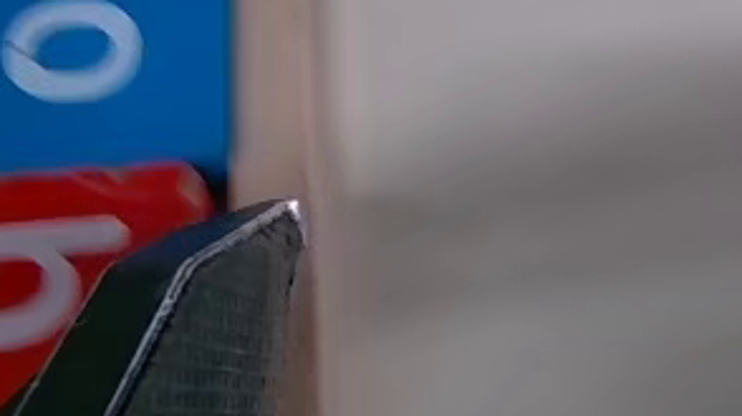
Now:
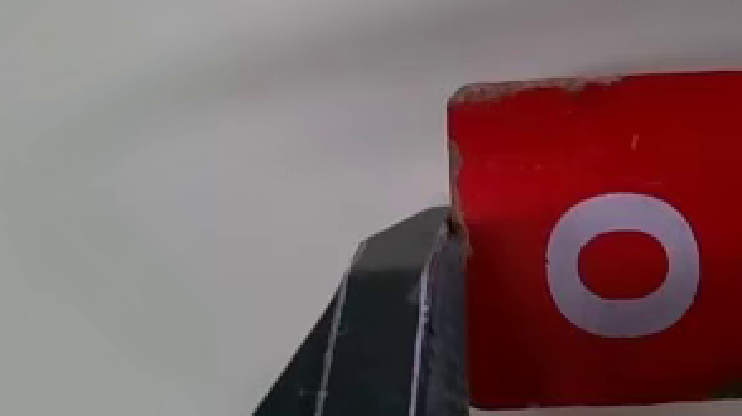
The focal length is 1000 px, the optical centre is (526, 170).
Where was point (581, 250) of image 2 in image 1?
moved
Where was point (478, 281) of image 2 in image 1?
moved
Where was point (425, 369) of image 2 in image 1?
on the gripper
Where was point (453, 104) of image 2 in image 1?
moved
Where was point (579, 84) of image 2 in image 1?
moved
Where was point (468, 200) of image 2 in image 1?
moved
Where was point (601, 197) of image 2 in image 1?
moved
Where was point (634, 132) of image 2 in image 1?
moved
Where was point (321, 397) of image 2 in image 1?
on the gripper
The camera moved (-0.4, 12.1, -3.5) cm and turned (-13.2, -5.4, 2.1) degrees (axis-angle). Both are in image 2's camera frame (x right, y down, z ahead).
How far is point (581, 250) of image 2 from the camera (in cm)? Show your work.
In image 1: it moved, so can't triangulate
Depth by eye ~ 9.4 cm
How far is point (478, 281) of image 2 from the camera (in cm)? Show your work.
In image 1: it moved, so can't triangulate
Depth by eye ~ 9.5 cm
